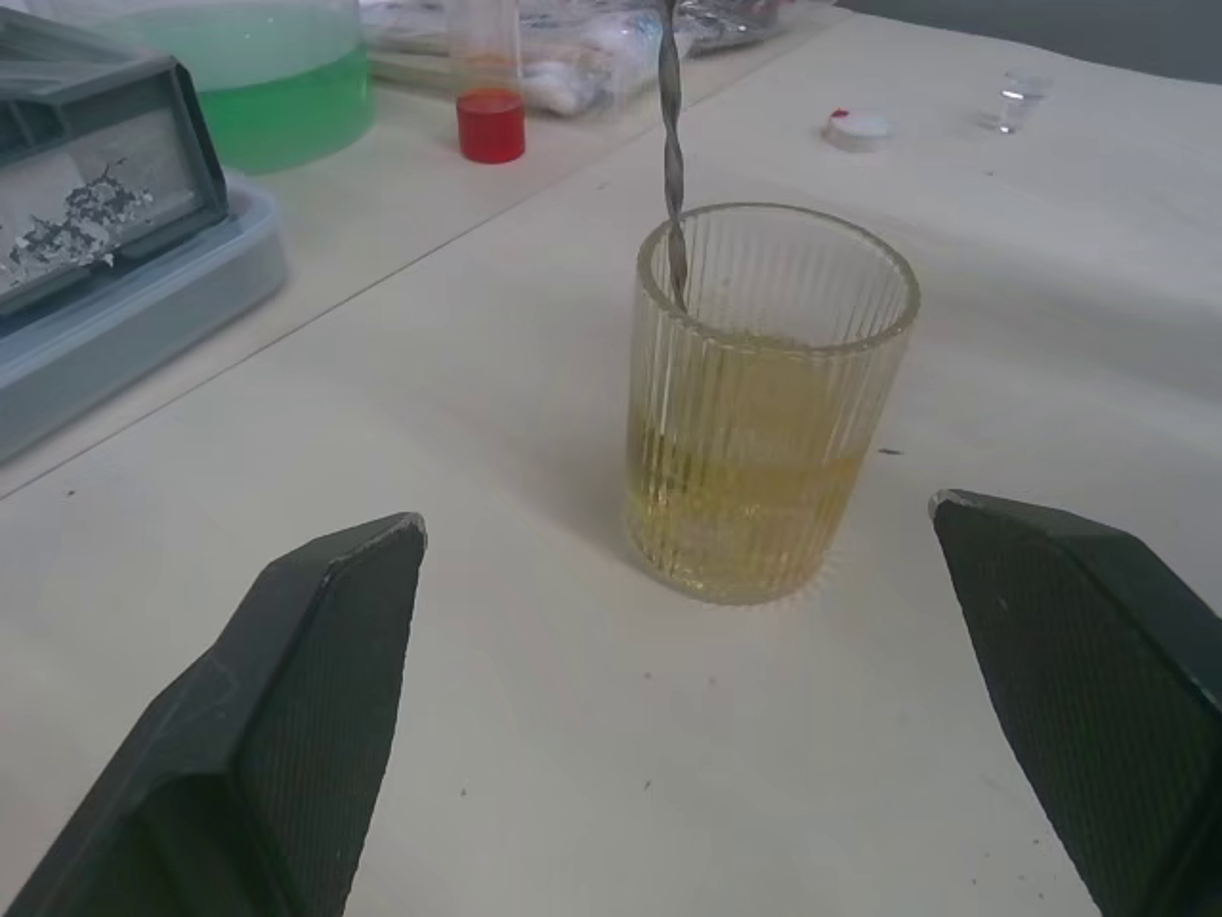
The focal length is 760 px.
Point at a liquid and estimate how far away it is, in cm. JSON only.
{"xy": [739, 482], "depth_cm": 19.2}
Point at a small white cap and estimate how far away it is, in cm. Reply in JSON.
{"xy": [860, 132], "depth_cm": 44.4}
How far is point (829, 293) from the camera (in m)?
0.207
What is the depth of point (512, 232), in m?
0.371
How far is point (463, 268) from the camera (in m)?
0.346
